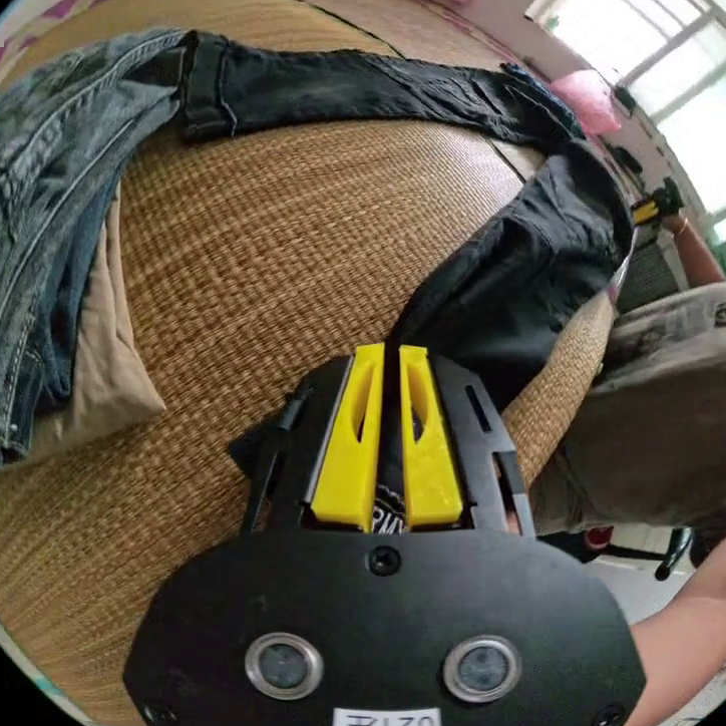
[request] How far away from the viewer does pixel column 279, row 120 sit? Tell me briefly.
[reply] 9.6 inches or so.
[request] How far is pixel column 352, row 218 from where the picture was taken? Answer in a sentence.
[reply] I'd say 10.0 inches.
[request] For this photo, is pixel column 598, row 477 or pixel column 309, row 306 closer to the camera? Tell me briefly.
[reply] Going with pixel column 309, row 306.
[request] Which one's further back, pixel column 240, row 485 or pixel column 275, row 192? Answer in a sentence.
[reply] Pixel column 275, row 192 is deeper.
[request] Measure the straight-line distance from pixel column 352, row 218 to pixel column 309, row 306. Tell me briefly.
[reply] Roughly 4.1 inches in a straight line.
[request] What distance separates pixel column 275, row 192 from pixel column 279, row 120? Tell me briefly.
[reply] Roughly 4.5 inches.
